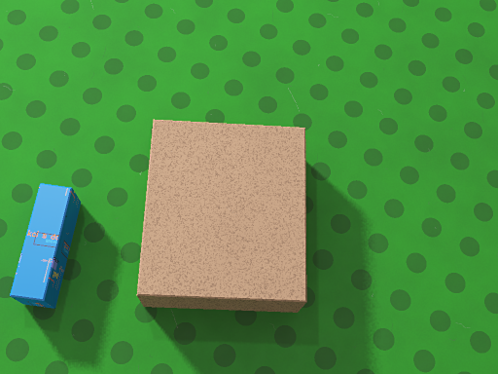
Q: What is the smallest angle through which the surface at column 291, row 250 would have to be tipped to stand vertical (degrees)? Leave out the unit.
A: 90
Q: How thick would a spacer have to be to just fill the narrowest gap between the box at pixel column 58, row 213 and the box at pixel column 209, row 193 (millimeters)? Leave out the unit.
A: 45
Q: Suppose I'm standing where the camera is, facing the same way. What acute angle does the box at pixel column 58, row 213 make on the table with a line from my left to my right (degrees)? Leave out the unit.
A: 83
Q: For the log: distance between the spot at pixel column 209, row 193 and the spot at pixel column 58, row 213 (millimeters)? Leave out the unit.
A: 89
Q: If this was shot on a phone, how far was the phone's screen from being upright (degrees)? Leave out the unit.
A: 69
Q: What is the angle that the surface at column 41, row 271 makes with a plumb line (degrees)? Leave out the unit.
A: 90
